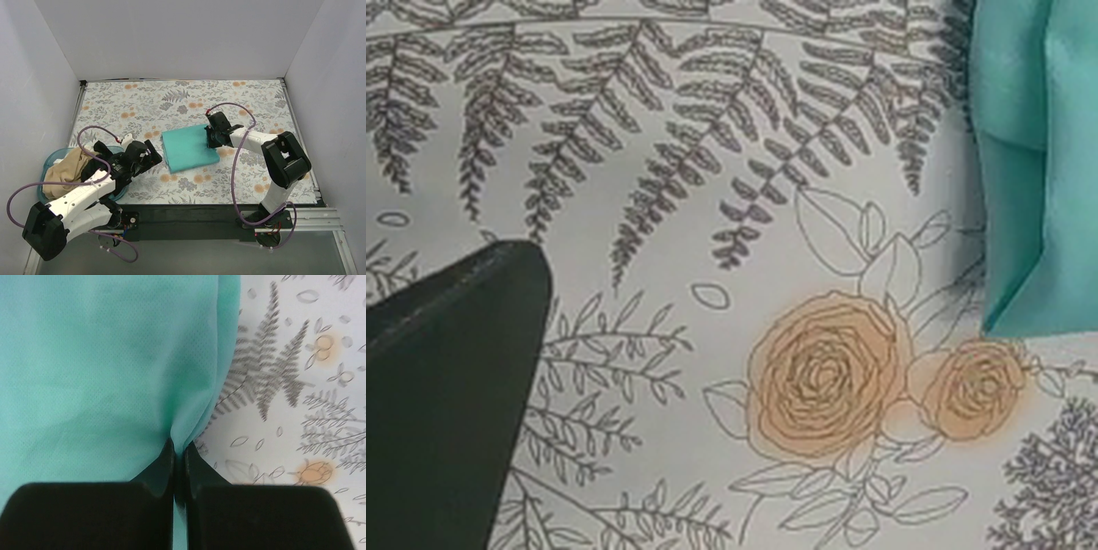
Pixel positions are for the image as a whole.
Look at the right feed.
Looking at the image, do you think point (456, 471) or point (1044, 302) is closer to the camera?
point (456, 471)

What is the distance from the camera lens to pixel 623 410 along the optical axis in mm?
225

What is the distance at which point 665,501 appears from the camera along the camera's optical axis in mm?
236

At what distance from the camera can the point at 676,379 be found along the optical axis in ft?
0.745

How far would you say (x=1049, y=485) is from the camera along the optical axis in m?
0.278

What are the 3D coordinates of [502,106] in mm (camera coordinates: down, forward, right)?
(-30, 195, -40)

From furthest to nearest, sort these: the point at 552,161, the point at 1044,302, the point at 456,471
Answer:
the point at 1044,302
the point at 552,161
the point at 456,471

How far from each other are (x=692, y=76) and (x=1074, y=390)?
0.434 feet

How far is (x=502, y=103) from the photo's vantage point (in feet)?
0.640

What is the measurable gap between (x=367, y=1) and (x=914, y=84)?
0.107 metres

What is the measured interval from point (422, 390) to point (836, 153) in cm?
12.4

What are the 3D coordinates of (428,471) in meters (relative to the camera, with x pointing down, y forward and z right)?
(0.020, 0.120, -0.031)

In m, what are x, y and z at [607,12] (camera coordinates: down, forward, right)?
(-0.047, 0.196, -0.022)

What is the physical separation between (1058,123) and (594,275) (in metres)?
0.096

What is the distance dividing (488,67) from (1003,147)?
10.3cm

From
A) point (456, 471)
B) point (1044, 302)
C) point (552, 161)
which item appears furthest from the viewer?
point (1044, 302)

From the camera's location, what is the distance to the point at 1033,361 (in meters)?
0.262

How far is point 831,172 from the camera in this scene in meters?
0.224

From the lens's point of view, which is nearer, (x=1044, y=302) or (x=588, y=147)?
(x=588, y=147)

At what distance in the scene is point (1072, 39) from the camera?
20.6 centimetres

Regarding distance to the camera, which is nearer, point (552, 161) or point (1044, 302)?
point (552, 161)

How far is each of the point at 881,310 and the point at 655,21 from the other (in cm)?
8.3

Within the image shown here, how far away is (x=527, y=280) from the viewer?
15.1cm
